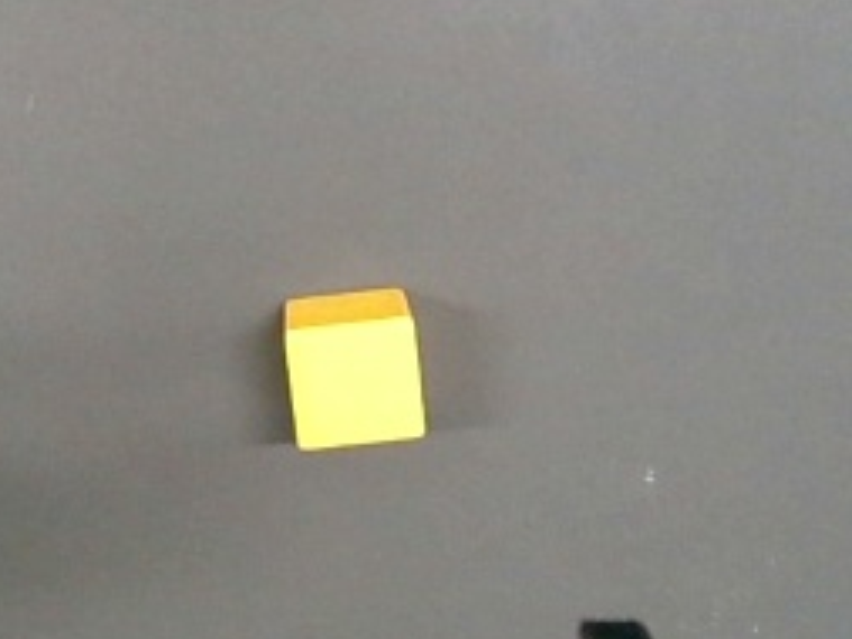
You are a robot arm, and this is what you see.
<question>From this photo, how wide is the yellow block at pixel (355,337) (cm)? Use a full sentence.</question>
<answer>From the image, the width of the yellow block at pixel (355,337) is estimated at 4.9 cm.</answer>
<question>What's the distance to the yellow block at pixel (355,337) from the camera position (cm)? Use a full sentence.</question>
<answer>From where the picture was taken, the yellow block at pixel (355,337) is about 50.2 cm away.</answer>
